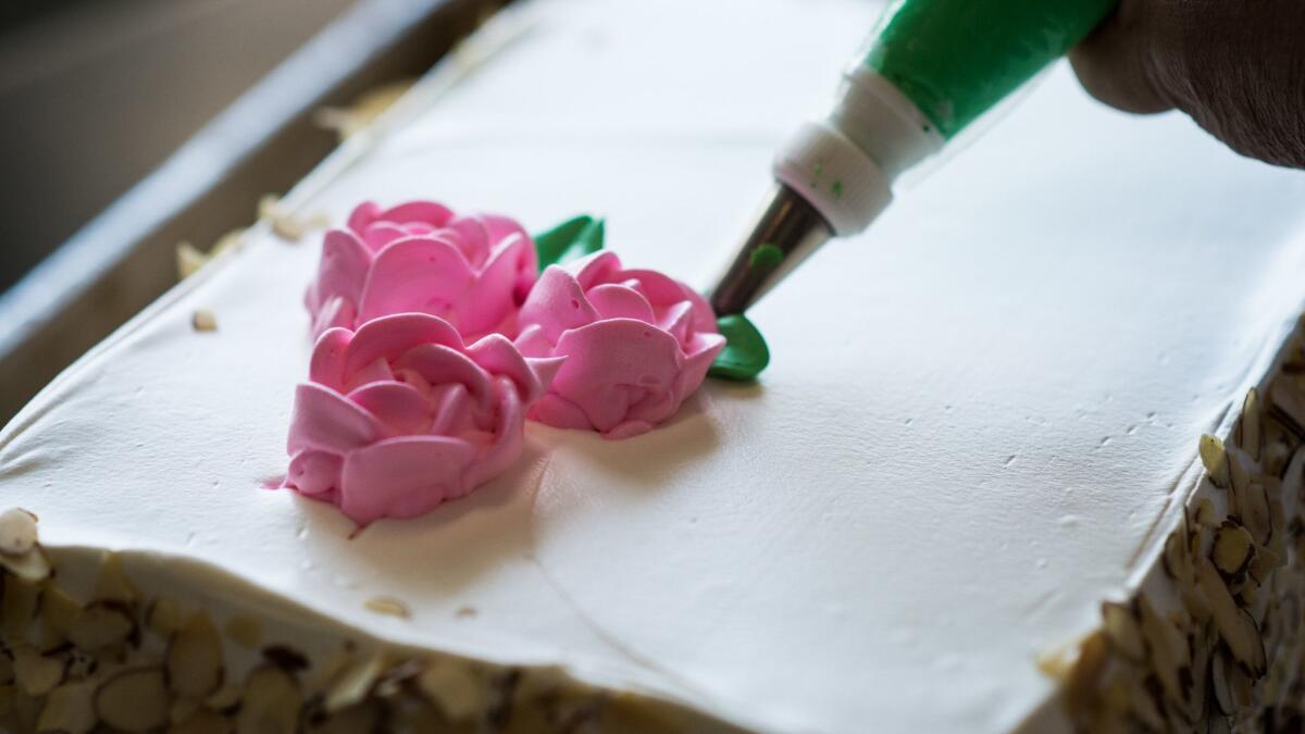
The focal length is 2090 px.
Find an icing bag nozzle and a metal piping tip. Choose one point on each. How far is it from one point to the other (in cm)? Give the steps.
Icing bag nozzle: at (804, 210), depth: about 37.1 cm
Metal piping tip: at (770, 251), depth: about 37.4 cm
Difference in the image plane: about 0.9 cm
Depth difference = 37.4 - 37.1 = 0.3 cm
Total distance = sqrt(difference in the image plane^2 + depth difference^2) = sqrt(0.9^2 + 0.3^2) = 0.9 cm
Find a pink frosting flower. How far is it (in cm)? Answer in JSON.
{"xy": [409, 415], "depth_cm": 31.9}
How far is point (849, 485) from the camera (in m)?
0.334
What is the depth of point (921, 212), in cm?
42.6
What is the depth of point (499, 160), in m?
0.459
